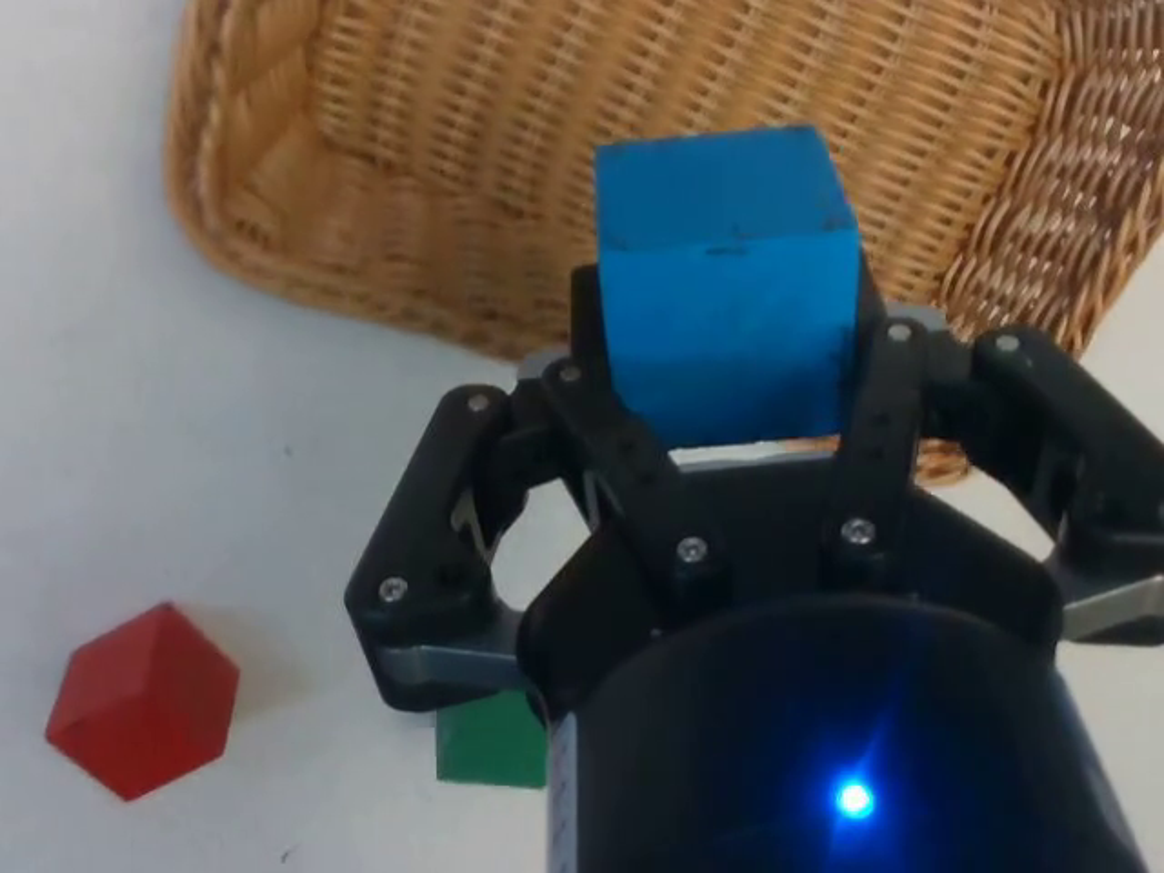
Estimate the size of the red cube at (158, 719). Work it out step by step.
Physical size ≈ 7.4 cm
Edges: (84, 645), (202, 763)
Apparent size = √((202 - 84)² + (763 - 645)²) = 167 px
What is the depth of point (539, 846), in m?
0.598
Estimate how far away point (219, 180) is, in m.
0.310
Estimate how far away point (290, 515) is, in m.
0.452
